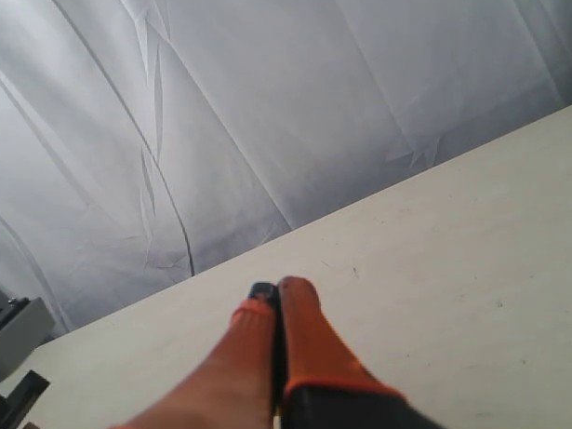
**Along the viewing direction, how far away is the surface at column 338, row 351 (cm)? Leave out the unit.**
8

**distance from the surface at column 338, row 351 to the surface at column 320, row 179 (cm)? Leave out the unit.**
70

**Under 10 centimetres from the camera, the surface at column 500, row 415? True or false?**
false

